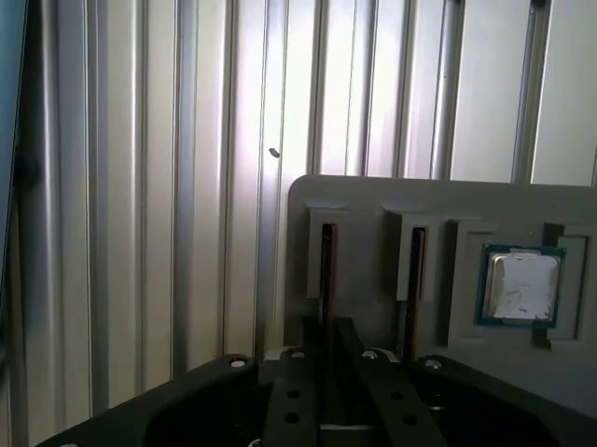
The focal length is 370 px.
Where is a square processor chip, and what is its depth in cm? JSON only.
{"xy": [519, 277], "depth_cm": 15.8}
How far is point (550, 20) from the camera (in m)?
0.166
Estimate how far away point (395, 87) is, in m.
0.168
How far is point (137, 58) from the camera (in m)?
0.164
